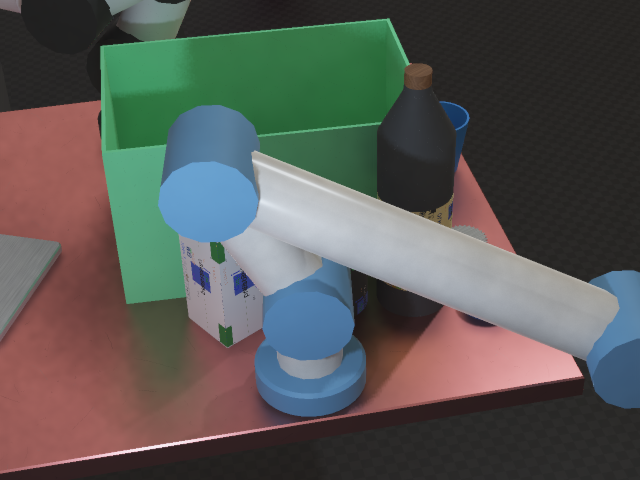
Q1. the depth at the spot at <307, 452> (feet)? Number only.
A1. 7

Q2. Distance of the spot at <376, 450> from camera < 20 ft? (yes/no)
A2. yes

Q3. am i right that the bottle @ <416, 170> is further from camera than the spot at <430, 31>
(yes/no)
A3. no

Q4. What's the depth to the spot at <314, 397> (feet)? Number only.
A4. 4

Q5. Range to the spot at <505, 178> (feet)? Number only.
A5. 9

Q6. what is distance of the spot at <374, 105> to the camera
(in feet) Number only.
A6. 5

